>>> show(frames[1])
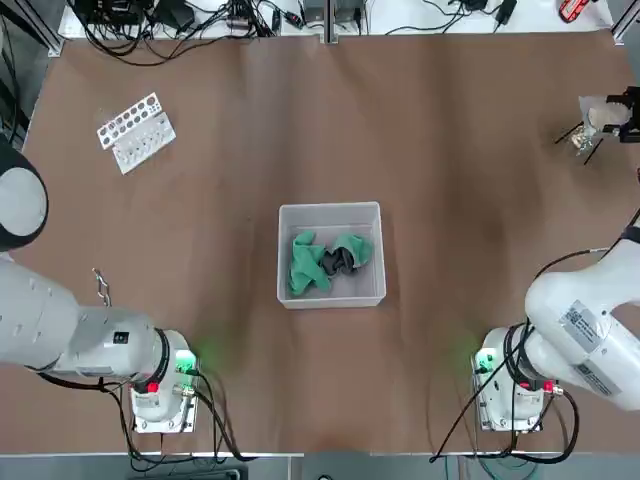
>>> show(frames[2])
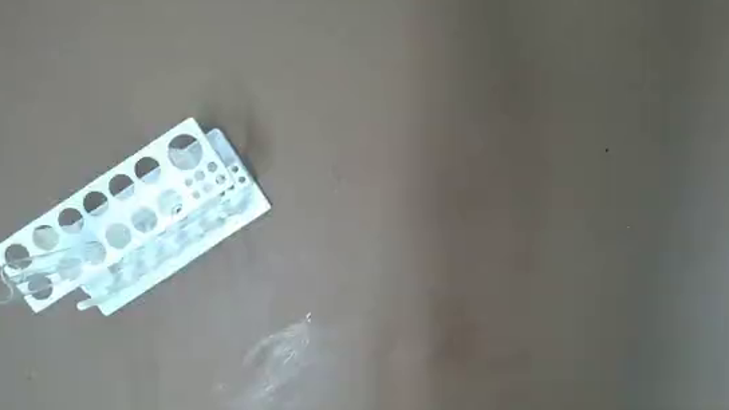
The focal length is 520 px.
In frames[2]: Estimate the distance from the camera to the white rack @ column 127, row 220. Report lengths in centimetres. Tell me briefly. 46.3 centimeters or so.
